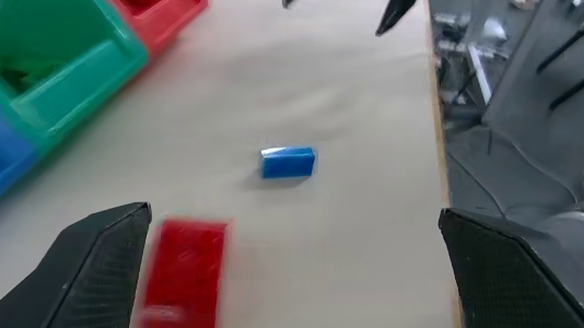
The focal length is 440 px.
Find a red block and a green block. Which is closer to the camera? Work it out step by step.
Red block: pixel (179, 308), depth ≈ 17.0 cm
Green block: pixel (21, 68), depth ≈ 29.9 cm
Comparison: 17.0 < 29.9
Answer: red block
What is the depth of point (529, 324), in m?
0.07
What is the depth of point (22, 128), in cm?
21.1
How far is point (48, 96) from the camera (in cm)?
22.9
